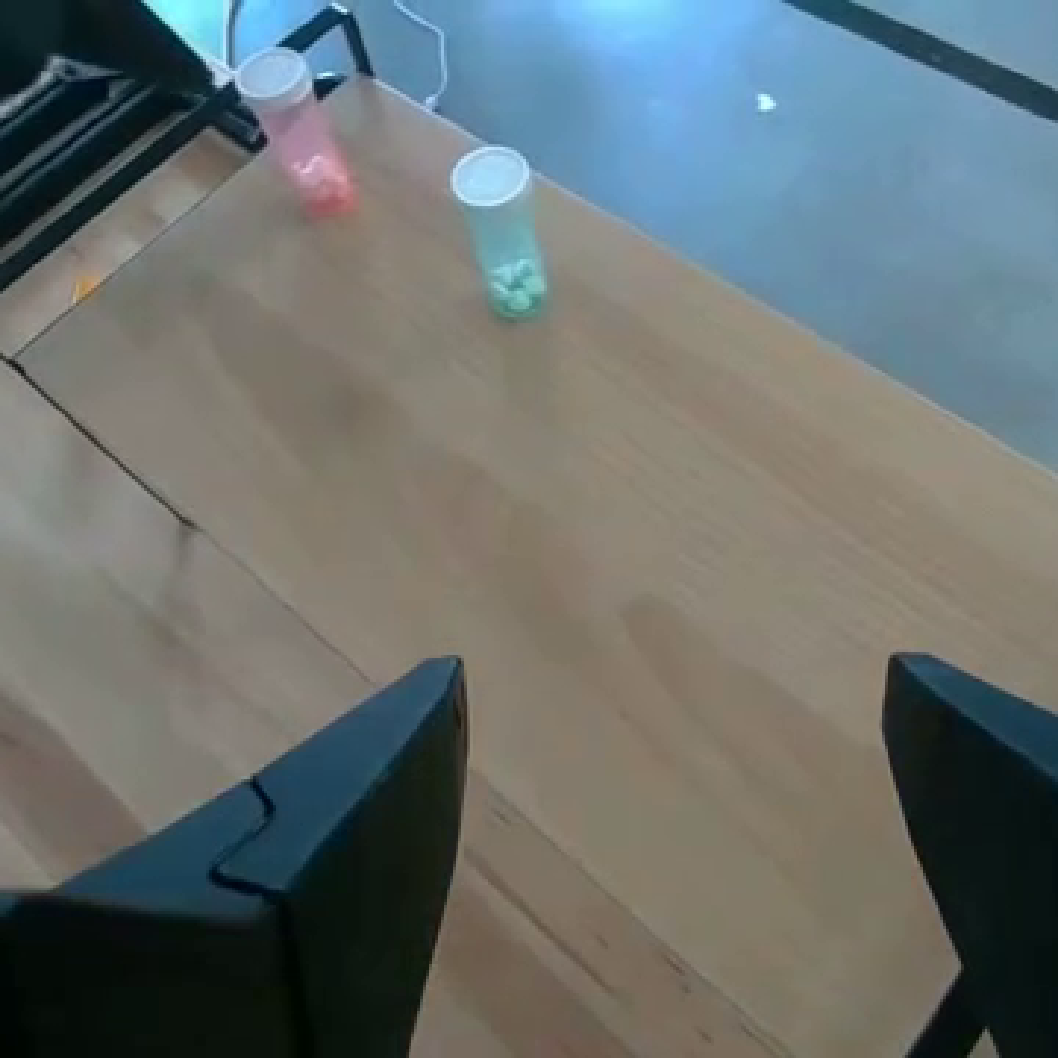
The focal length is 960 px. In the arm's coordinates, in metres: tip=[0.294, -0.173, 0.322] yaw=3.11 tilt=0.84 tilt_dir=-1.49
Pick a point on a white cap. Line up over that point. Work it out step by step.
White cap: pixel (495, 171)
Spot straight below the gripper: (718, 895)
Error right in the image ≈ -0.062 m
Error up in the image ≈ 0.216 m
Image right, in the arm's axes = (cos(yaw), sin(yaw)) = (cos(3.11), sin(3.11)) = (-1.000, 0.032)
Image up, in the arm's axes = (-sin(yaw), cos(yaw)) = (-0.032, -1.000)
Move = error right * image right + error up * image up = -0.062 * (-1.000, 0.032) + 0.216 * (-0.032, -1.000) = (0.055, -0.218) m
New position = tip + move = (0.294, -0.173) + (0.055, -0.218) = (0.349, -0.391) m
Distance to move = sqrt(0.055^2 + (-0.218)^2) = 0.225 m
Lined up before moving (within 0.02 m)? 0.225 >= 0.02, so no
